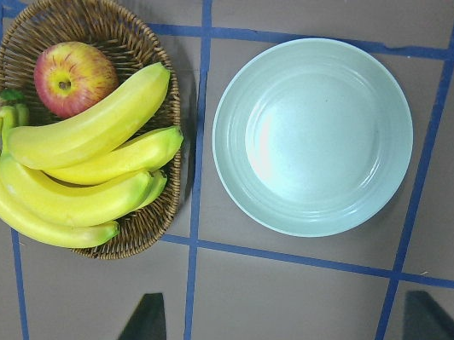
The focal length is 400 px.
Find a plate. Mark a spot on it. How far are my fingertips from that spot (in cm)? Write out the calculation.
Where the fingertips would meet: at (283, 299), depth: about 15.9 cm
Plate: at (313, 128), depth: about 40.7 cm
Ahead = object depth - fingertip depth = 40.7 - 15.9 = 24.8 cm
Right of the fingertips: about 4.8 cm
Down from the fingertips: about -11.5 cm
Straight-line distance = sqrt(ahead^2 + right^2 + down^2) = sqrt(24.8^2 + 4.8^2 + (-11.5)^2) = 27.8 cm
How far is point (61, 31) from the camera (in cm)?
40.8
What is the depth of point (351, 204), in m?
0.42
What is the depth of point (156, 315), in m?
0.13
